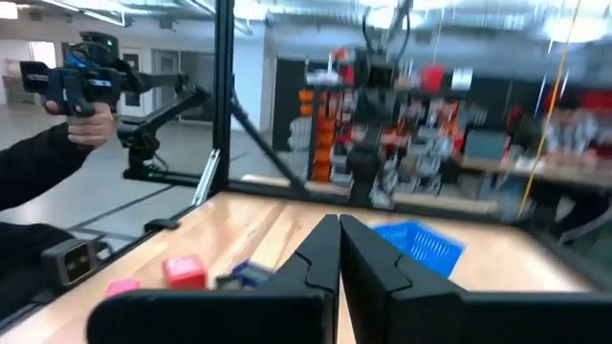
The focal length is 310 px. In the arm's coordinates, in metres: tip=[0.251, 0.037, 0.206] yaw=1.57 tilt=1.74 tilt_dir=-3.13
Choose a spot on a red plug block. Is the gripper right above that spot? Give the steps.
Red plug block: at (184, 268)
Spot straight below the gripper: below the image
Error right in the image ≈ -0.153 m
Error up in the image ≈ 0.266 m
Image right, in the arm's axes = (cos(yaw), sin(yaw)) = (cos(1.57), sin(1.57)) = (0.001, 1.000)
Image up, in the arm's axes = (-sin(yaw), cos(yaw)) = (-1.000, 0.001)
Move = error right × image right + error up × image up = -0.153 × (0.001, 1.000) + 0.266 × (-1.000, 0.001) = (-0.266, -0.153) m
Target = tip + move = (0.251, 0.037) + (-0.266, -0.153) = (-0.015, -0.116) m
Distance to move = √((-0.266)² + (-0.153)²) = 0.307 m
Lined up (within 0.02 m)? 0.307 ≥ 0.02, so no
